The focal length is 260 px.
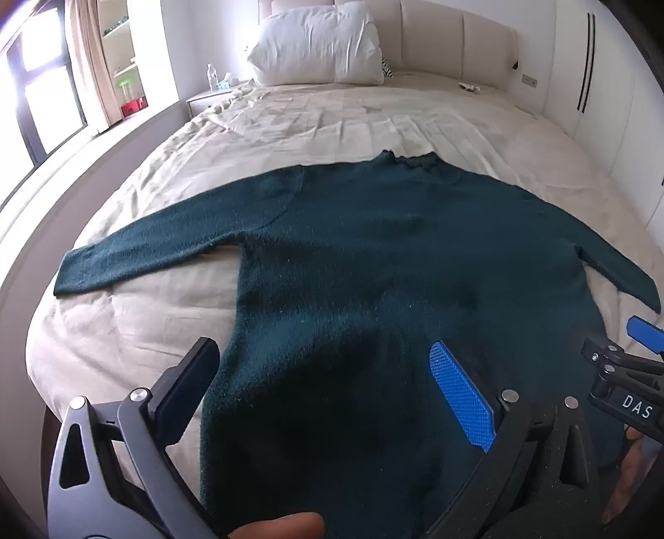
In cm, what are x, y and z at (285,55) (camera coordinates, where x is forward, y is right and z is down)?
(81.3, -16.4, -91.0)

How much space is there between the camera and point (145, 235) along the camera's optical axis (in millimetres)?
314

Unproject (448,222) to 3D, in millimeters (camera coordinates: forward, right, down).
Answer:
(305, 164, -60)

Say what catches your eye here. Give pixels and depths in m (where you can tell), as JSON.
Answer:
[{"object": "dark green sweater", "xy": [373, 257], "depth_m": 0.271}, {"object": "beige bed", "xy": [324, 120], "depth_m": 0.582}, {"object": "headboard", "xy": [436, 37]}, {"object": "person", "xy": [282, 525]}]

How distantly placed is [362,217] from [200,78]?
2.095 meters

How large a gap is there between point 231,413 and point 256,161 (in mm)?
419

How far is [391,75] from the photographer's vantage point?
1.145m

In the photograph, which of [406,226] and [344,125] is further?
[344,125]

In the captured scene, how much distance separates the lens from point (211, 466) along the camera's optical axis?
138 mm

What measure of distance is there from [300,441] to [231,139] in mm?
610

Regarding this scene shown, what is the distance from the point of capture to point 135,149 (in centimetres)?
108.1

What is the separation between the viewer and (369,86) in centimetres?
92.5

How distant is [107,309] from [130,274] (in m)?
0.059

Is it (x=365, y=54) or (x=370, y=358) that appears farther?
(x=365, y=54)

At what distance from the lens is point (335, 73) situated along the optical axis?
89.2 centimetres

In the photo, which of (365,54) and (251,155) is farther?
(365,54)

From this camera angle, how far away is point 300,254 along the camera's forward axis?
0.899 ft

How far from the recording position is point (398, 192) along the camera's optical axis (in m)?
0.348
